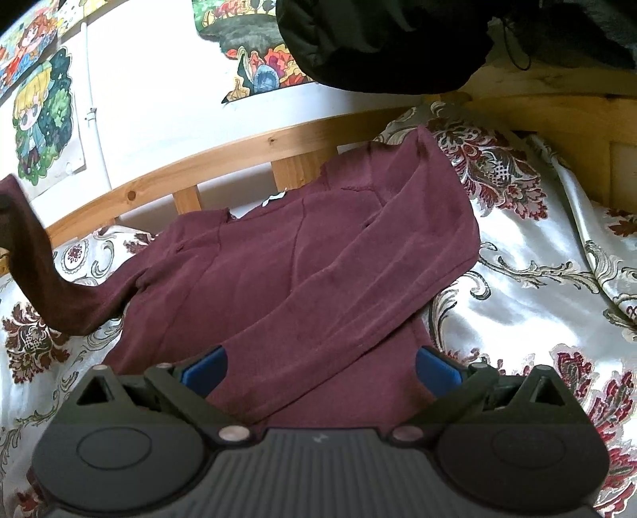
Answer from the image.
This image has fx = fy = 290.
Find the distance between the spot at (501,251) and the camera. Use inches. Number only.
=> 8.9
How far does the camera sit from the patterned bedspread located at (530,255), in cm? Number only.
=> 21.1
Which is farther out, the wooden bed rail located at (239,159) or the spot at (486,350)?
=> wooden bed rail located at (239,159)
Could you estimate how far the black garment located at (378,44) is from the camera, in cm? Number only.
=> 22.3
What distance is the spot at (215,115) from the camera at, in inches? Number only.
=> 19.5
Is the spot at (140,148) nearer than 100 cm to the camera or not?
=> Yes.
